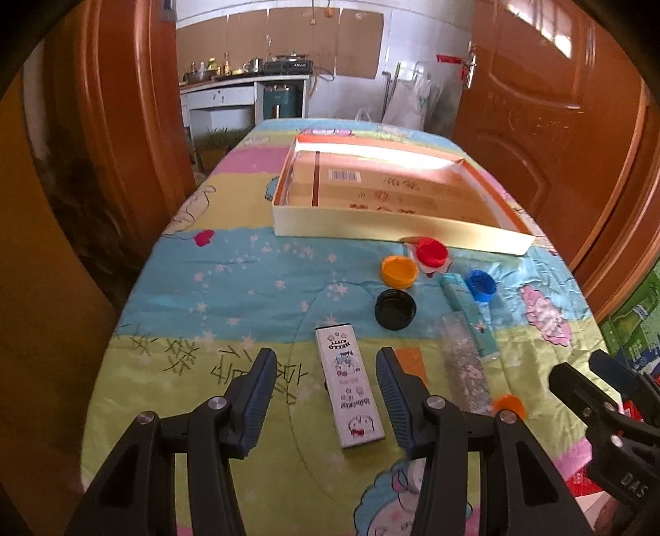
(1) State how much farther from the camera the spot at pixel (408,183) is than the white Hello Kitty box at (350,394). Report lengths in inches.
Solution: Around 7.1 inches
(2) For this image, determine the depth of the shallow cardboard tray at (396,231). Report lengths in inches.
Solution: Around 9.0 inches
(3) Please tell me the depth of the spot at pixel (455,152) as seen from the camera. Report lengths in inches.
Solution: Around 20.0 inches
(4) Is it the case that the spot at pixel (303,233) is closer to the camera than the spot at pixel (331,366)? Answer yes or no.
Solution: No
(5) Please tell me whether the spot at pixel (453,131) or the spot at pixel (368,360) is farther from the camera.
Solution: The spot at pixel (453,131)
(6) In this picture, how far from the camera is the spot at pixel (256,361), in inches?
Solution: Around 4.0 inches
